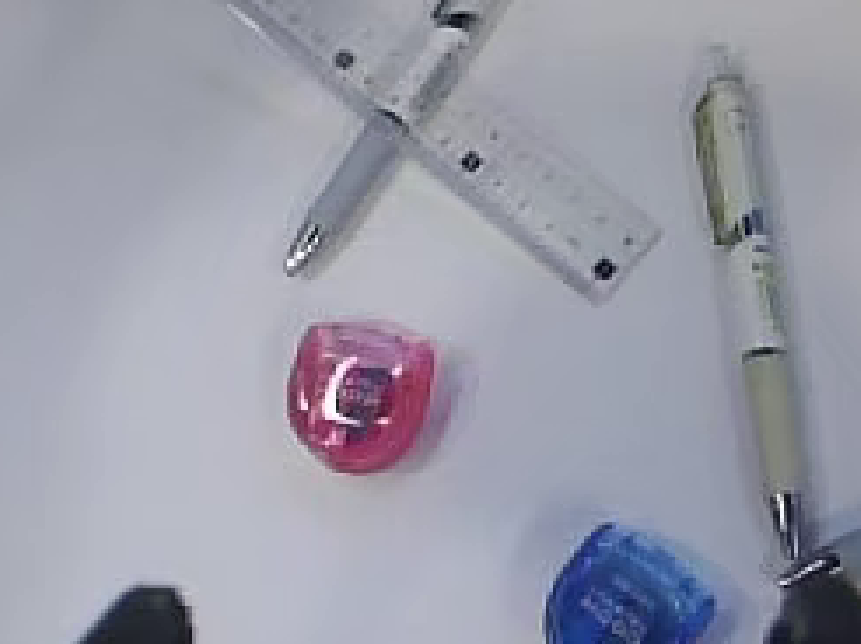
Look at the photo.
### what is distance of the blue pencil sharpener at [631, 607] to the camera
I need it in inches. Leave out the unit.
16.9

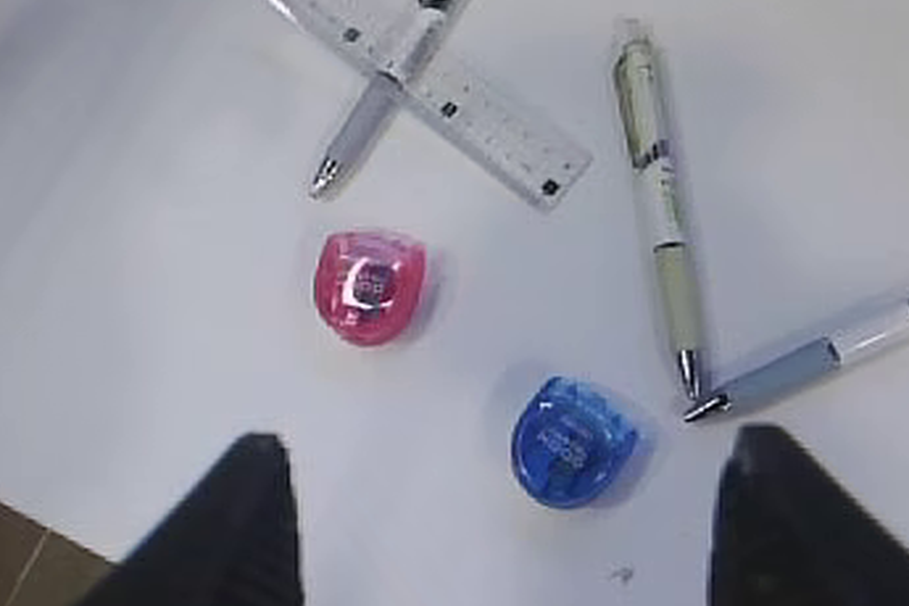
### what is distance of the blue pencil sharpener at [573, 441] to the camera
I need it in inches. Leave out the unit.
17.0

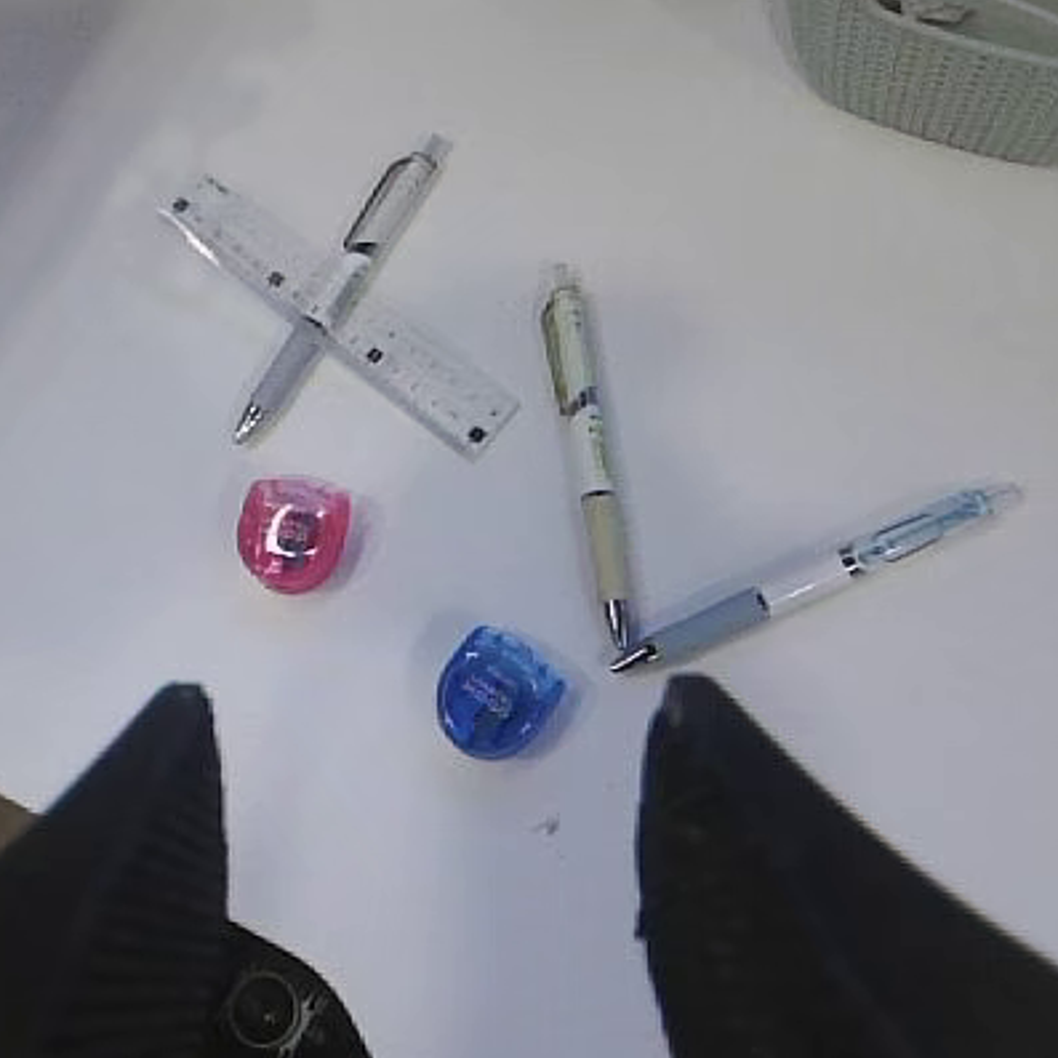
### what is distance of the pink sharpener at [291, 531] to the camera
I need it in inches. Leave out the unit.
18.2

